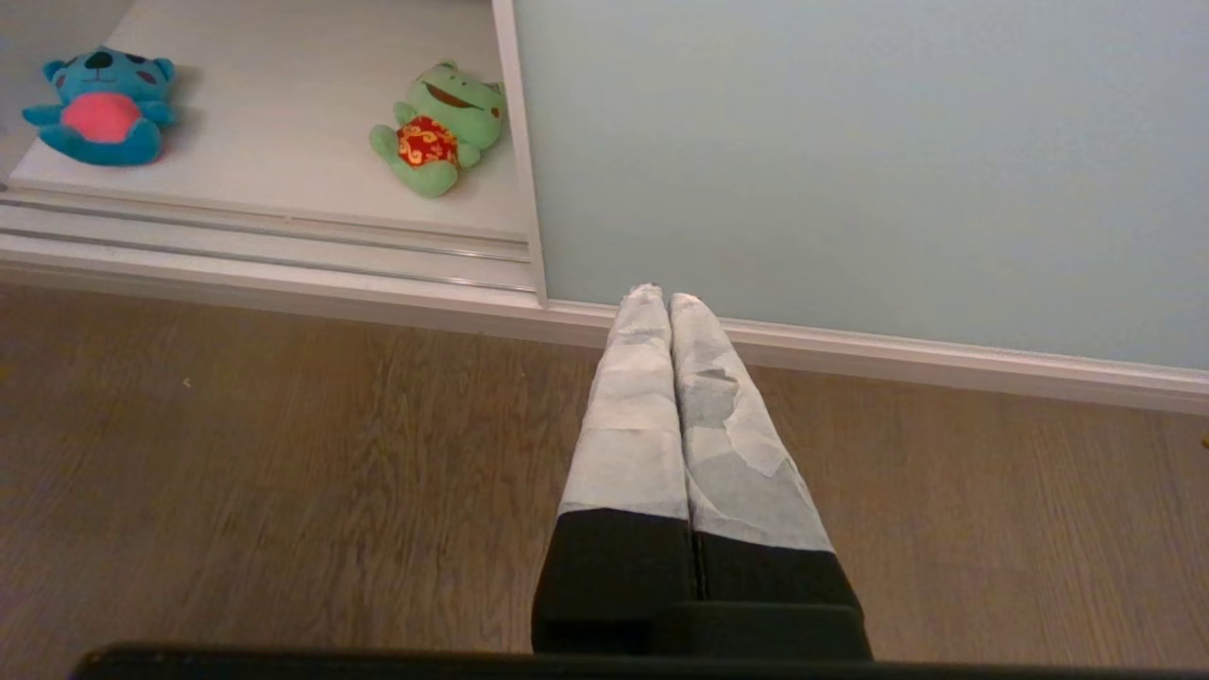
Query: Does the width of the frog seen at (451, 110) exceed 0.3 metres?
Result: No.
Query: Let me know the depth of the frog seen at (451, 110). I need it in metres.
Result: 0.722 metres.
